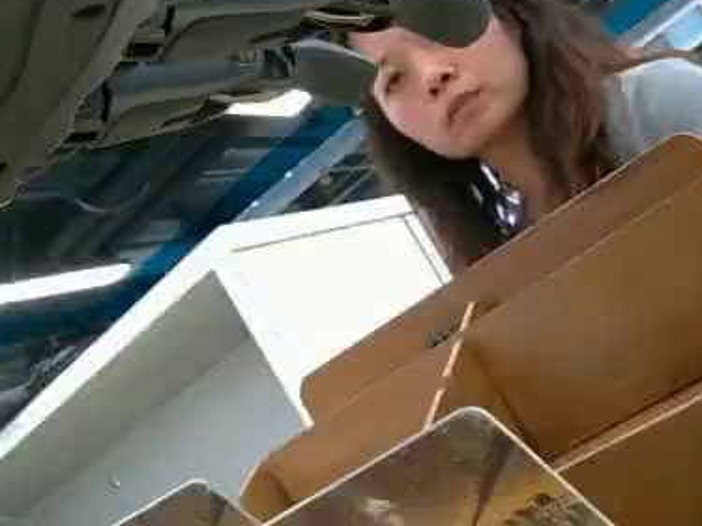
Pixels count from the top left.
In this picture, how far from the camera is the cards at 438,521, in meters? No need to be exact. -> 0.12
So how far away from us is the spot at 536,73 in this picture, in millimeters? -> 661
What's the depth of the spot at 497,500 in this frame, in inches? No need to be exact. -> 5
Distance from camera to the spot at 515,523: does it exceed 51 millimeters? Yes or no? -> yes
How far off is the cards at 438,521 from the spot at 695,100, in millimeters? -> 582
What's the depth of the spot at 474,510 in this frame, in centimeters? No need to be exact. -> 12
